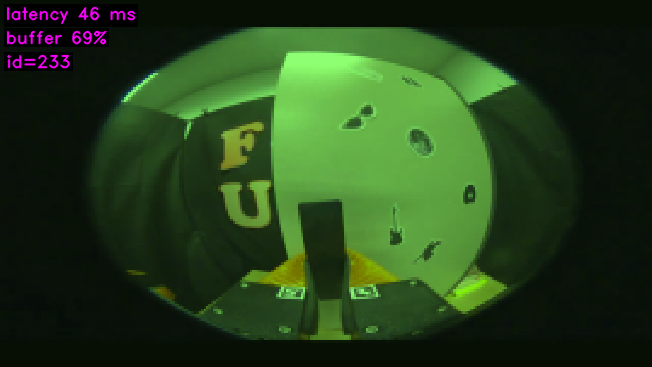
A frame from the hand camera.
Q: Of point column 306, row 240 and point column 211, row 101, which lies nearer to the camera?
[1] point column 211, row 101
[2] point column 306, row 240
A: 2
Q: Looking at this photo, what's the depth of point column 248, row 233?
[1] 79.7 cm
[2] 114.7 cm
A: 1
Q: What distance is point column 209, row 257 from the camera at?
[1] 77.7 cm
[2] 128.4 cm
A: 1
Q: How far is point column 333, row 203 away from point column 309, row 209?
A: 1.8 cm.
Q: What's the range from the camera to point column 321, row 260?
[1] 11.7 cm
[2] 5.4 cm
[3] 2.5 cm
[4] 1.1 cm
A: 1
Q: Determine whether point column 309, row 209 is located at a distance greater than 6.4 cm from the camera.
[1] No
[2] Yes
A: 2
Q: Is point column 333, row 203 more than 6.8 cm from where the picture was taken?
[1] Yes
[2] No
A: 1
